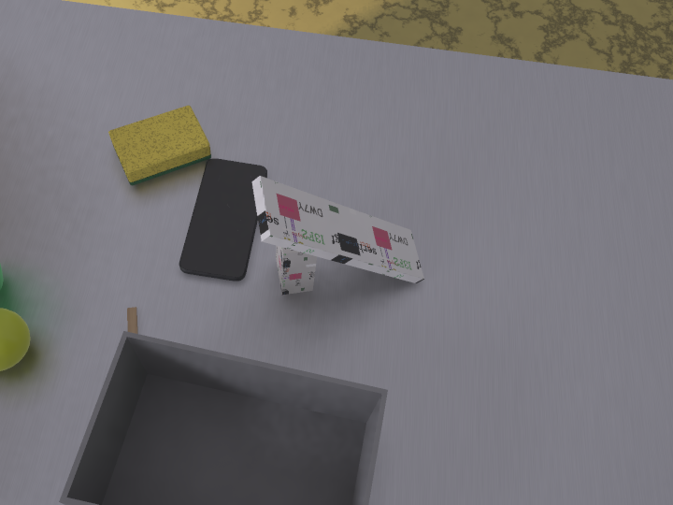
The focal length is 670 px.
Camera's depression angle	62°
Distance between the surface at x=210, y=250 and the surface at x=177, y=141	14.2cm
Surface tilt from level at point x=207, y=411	0°
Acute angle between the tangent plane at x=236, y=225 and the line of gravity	90°
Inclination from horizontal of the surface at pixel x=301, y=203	40°
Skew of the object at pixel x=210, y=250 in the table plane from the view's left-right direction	82°
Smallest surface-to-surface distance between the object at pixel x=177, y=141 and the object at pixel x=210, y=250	0.5cm
